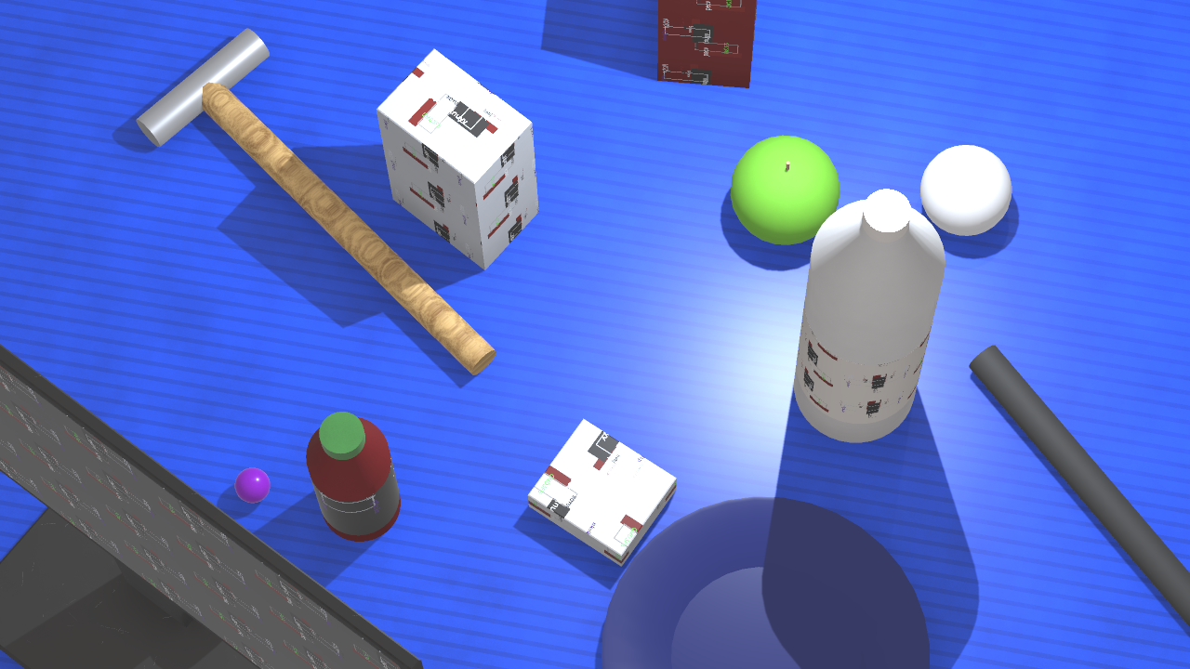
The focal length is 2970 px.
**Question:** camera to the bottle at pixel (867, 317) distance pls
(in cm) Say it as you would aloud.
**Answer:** one hundred ninety-three centimetres

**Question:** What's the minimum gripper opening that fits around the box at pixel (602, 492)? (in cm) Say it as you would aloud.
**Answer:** eight centimetres

